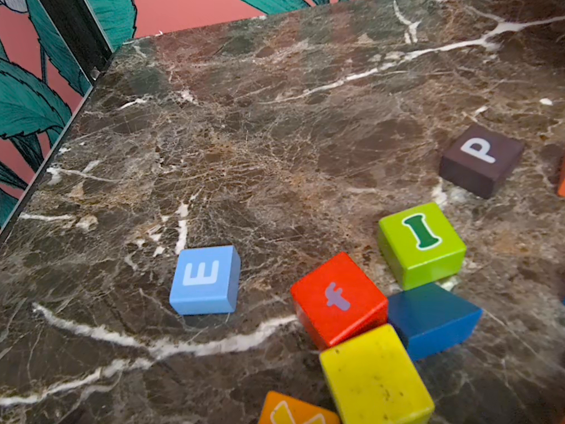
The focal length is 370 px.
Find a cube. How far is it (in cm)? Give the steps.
Pixel: (338, 300)
Edges: (304, 325), (371, 281)
Size in pixels = √((371 − 304)² + (325 − 281)²) = 80 px
Physical size ≈ 3.2 cm
Depth = focal length × physical size ÷ size in pixels = 370 × 3.2 ÷ 80 = 14.8 cm
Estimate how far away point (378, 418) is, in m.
0.121
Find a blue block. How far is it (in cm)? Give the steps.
Pixel: (209, 268)
Edges: (205, 248), (205, 314)
Size in pixels = 314 − 248 = 66 px
Physical size ≈ 3.1 cm
Depth = focal length × physical size ÷ size in pixels = 370 × 3.1 ÷ 66 = 17.4 cm
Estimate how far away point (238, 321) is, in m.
0.184
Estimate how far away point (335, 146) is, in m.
0.244
